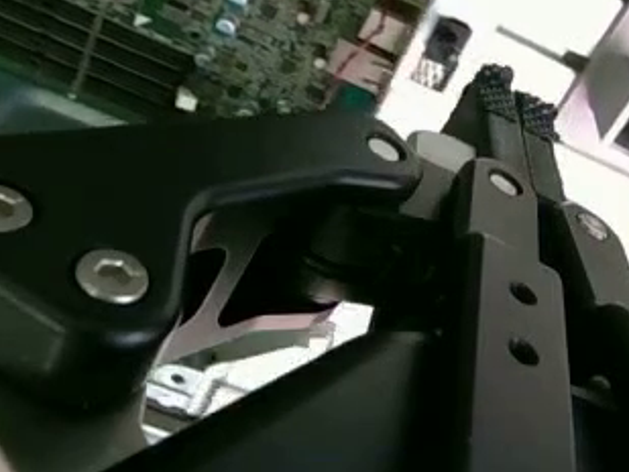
is pixel (123, 420) behind pixel (161, 102) depth-wise Answer: No.
Can you see whether pixel (253, 151) or pixel (149, 45) is farther from the camera? Answer in a sentence. Answer: As for pixel (253, 151) and pixel (149, 45), the farther away is pixel (149, 45).
Please report the distance between the lens and pixel (373, 68). Answer in a sentence. Answer: From the viewpoint of this photo, pixel (373, 68) is 33.0 cm away.
Find the depth of pixel (255, 49). Answer in a sentence. Answer: The distance between the lens and pixel (255, 49) is 36.7 cm.
What is the Euclidean distance between pixel (373, 68) and pixel (161, 102)? Answer in a sentence. Answer: Measured in 3D, the distance from pixel (373, 68) to pixel (161, 102) is 11.0 cm.
